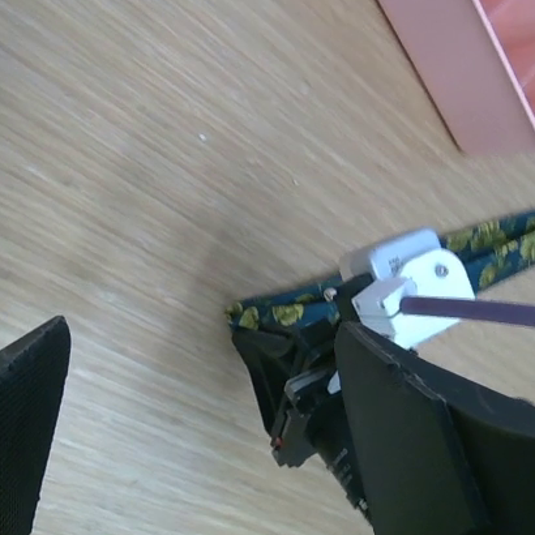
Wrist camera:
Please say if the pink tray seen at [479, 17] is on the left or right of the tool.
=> right
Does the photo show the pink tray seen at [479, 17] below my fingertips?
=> no
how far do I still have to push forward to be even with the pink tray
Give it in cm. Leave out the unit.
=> 28.2
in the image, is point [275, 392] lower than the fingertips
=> yes
